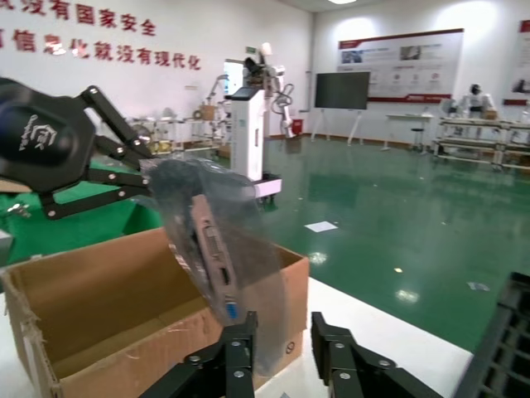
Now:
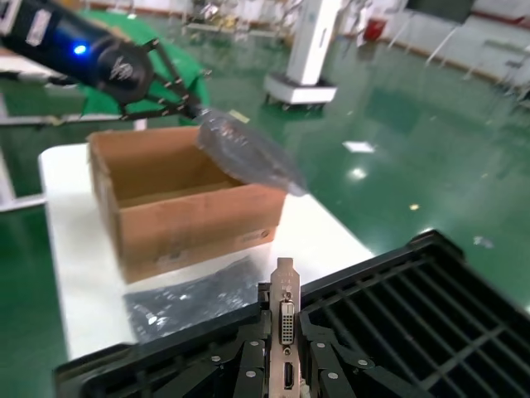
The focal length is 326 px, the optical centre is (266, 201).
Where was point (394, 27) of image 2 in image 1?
[311, 123]
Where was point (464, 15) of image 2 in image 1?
[364, 102]
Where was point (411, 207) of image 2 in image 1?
[396, 271]
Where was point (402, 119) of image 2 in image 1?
[348, 193]
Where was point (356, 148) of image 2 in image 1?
[320, 227]
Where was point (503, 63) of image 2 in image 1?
[410, 130]
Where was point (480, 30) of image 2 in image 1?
[381, 110]
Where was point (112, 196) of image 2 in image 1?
[43, 358]
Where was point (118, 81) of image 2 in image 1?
[35, 152]
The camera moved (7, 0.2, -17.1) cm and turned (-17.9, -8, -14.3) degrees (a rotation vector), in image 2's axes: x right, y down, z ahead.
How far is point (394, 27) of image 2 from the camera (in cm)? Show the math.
Match in image 1: (311, 123)
Lens distortion: small
With the camera's turn undone = (311, 123) rotated by (17.9, 8, 14.3) degrees = (403, 21)
Shift in x = 403 − 394 = 9 px, too small to triangulate
Estimated depth ≈ 625.1 cm
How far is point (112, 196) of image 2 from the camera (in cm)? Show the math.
Match in image 1: (43, 358)
Lens distortion: small
With the camera's turn undone = (43, 358) rotated by (17.9, 8, 14.3) degrees = (101, 195)
Shift in x = 101 − 112 = -11 px
Pixels from centre = 101 − 266 = -165 px
Depth = (focal length × move right − pixels from centre × move ahead) / shift = (326 × 7 − (-165) × (-17.1)) / (-11) = (2282 − 2821.5) / (-11) = -539.5 / (-11) = 49.0 cm
